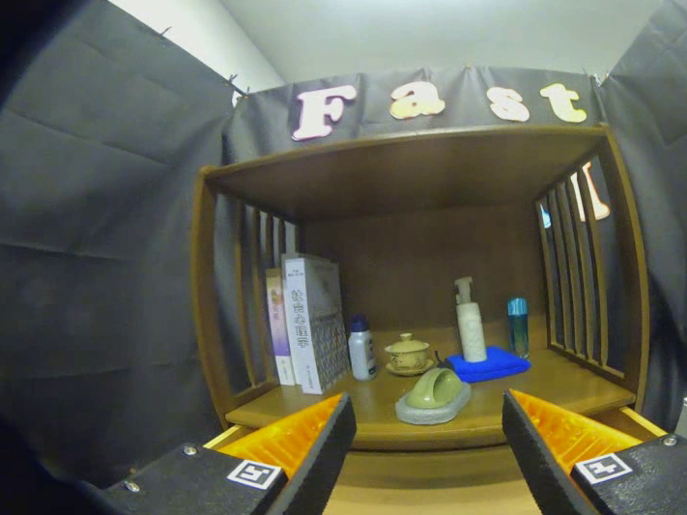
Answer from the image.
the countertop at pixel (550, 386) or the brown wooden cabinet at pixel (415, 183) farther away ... The brown wooden cabinet.
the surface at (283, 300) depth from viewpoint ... 54 cm.
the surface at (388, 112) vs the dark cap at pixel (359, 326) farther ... The surface at (388, 112).
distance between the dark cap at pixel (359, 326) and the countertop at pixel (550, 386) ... 33 cm.
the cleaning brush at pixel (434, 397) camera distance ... 33 cm.
